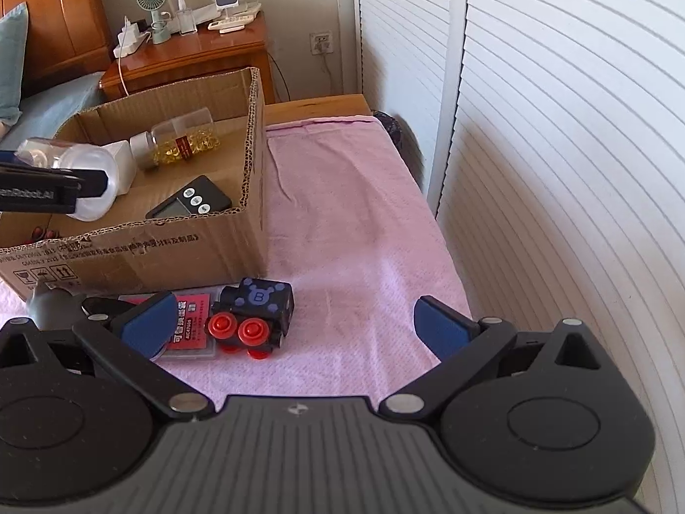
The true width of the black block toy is five centimetres.
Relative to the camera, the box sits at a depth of twenty-four centimetres.
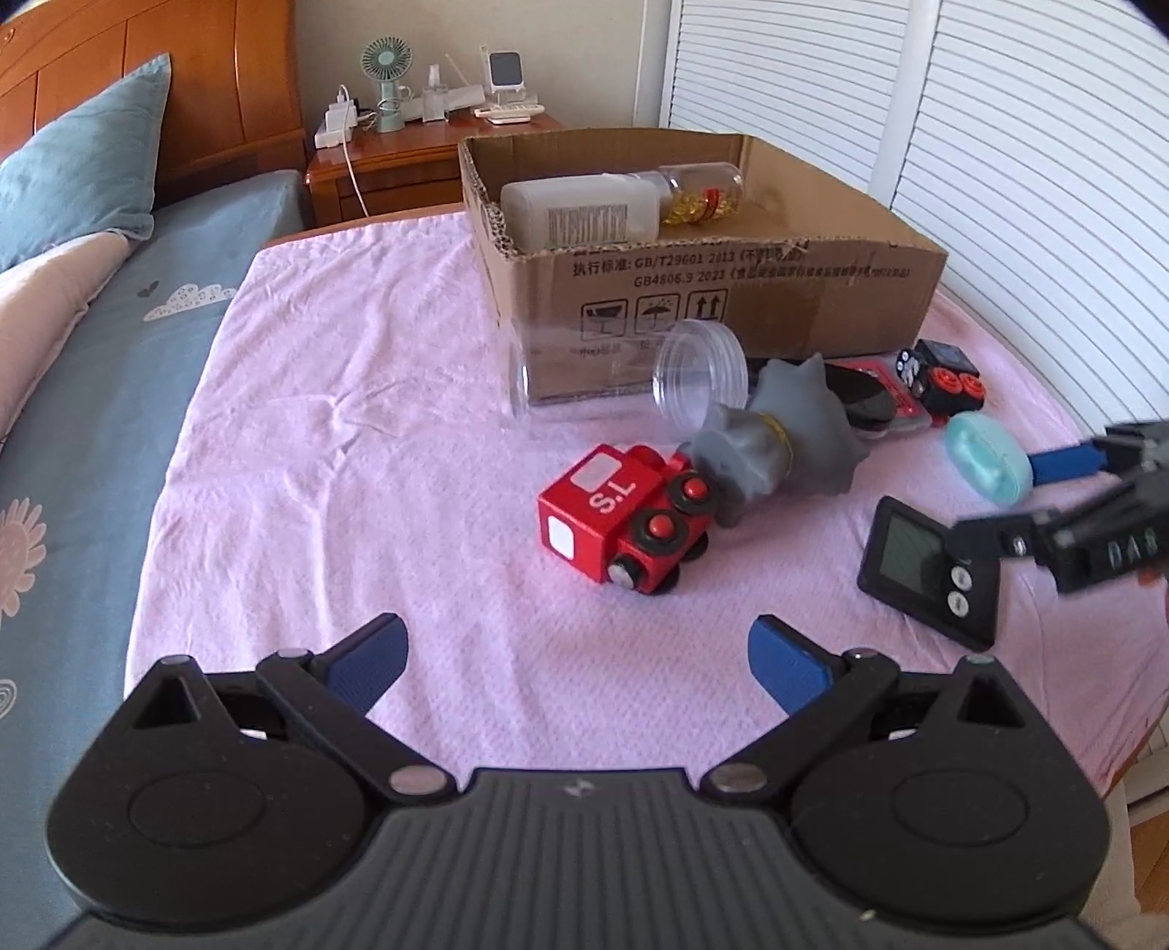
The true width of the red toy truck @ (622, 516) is six centimetres.
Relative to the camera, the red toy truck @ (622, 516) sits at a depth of eighteen centimetres.
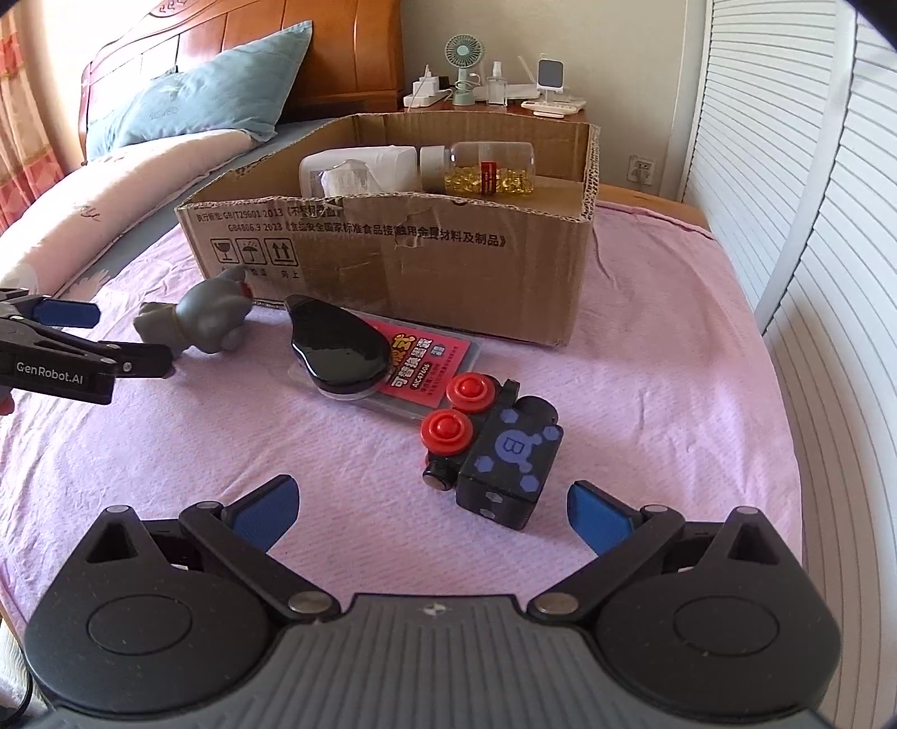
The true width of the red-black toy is five centimetres.
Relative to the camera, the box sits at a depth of nineteen centimetres.
